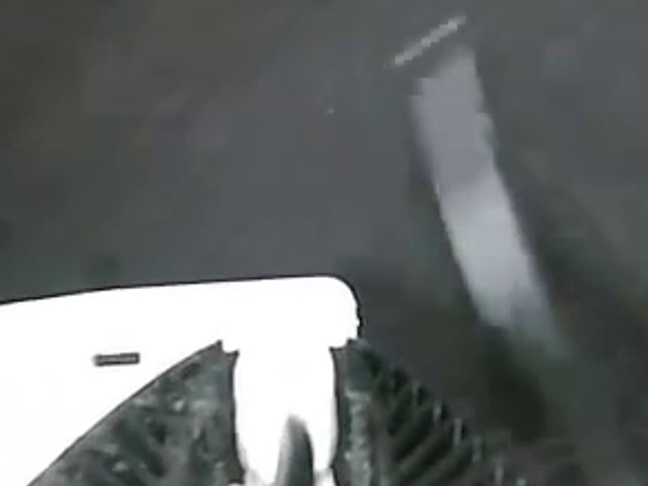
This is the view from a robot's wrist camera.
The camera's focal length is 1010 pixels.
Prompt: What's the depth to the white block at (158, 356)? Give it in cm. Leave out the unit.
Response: 13.6

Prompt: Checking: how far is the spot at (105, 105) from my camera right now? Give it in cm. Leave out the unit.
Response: 14.5

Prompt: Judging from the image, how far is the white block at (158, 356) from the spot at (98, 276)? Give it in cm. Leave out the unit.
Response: 1.9

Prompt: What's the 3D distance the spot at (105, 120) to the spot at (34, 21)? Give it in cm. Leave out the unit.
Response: 1.7

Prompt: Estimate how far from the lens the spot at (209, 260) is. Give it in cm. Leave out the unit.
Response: 14.8

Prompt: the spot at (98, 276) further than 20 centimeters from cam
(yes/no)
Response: No.

